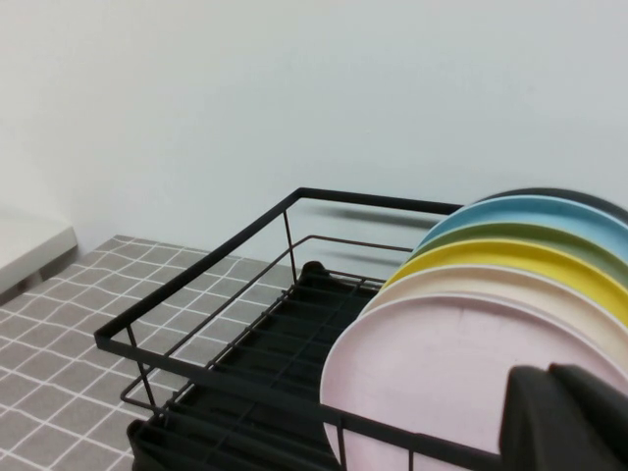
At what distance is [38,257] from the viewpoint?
87.7 centimetres

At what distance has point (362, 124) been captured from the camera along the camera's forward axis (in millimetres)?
577

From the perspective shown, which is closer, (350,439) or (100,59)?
(350,439)

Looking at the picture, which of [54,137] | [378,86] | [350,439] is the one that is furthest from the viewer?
[54,137]

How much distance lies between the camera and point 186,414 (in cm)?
50.6

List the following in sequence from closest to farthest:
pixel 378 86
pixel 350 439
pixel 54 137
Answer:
pixel 350 439 → pixel 378 86 → pixel 54 137

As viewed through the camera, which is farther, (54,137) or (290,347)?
(54,137)

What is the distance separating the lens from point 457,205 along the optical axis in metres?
0.562

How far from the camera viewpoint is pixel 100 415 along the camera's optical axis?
0.537m

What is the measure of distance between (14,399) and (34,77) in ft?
1.383

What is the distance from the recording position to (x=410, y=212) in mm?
613

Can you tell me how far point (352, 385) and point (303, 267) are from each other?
1.047 ft

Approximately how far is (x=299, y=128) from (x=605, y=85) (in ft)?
0.942

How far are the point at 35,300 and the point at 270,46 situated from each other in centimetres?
41.1

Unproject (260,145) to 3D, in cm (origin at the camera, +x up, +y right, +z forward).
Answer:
(11.3, -5.7, 65.7)

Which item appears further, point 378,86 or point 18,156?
point 18,156

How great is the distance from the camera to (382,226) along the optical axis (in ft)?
2.099

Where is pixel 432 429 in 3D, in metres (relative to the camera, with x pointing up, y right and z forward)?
(-0.108, 0.071, 0.357)

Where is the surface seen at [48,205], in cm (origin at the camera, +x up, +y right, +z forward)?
(6.5, -39.9, 90.7)

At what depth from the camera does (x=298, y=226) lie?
69.8cm

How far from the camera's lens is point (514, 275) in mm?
312

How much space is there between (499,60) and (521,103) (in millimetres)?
40

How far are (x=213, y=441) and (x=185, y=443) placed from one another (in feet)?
0.071
